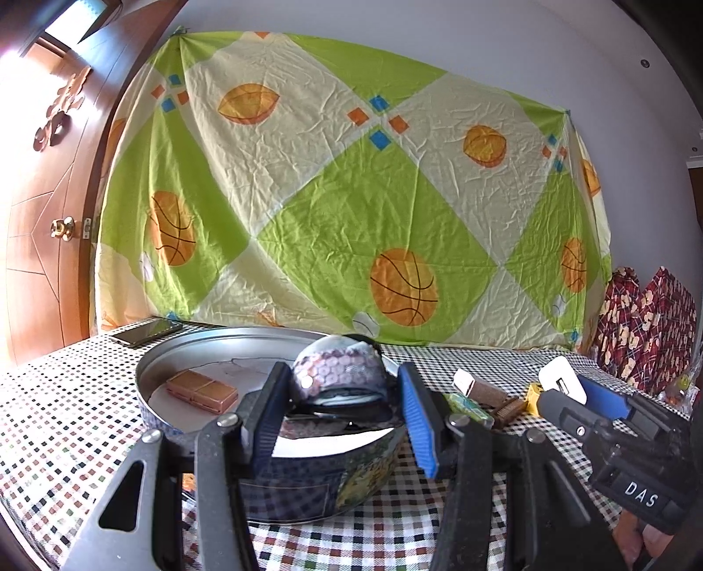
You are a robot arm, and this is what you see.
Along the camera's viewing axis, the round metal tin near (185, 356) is 282 mm out.
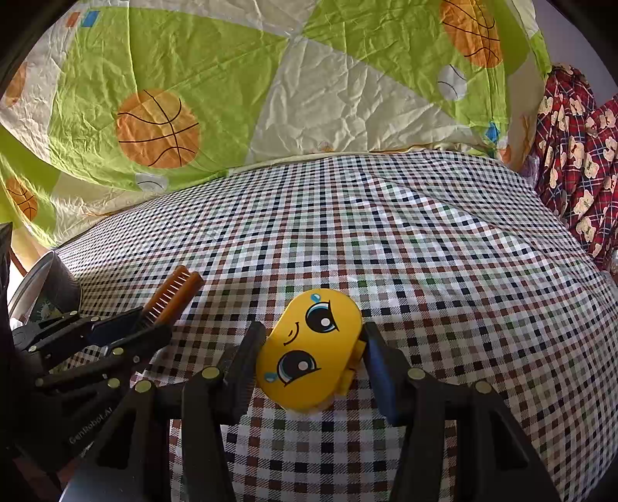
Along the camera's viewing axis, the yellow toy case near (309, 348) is 98 mm out.
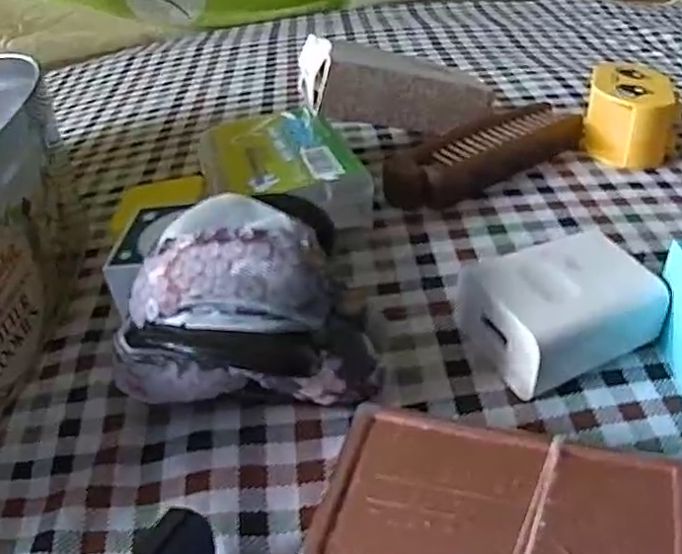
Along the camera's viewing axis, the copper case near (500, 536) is 99 mm out.
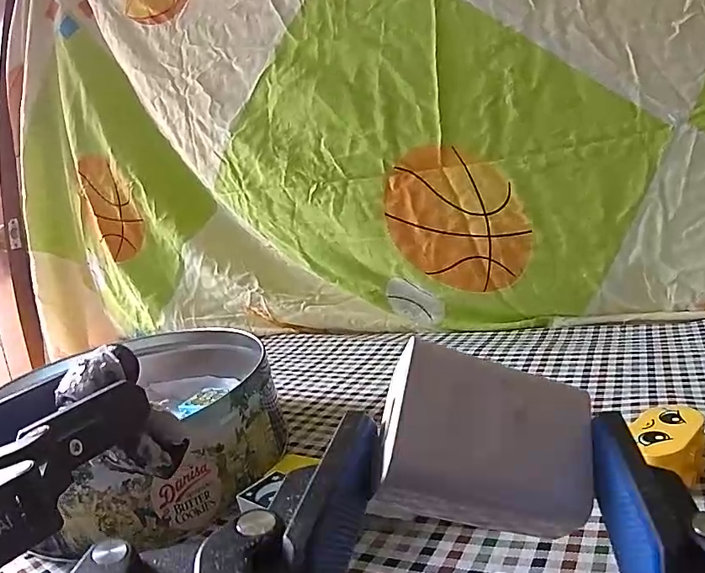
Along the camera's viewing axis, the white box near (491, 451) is 102 mm out.
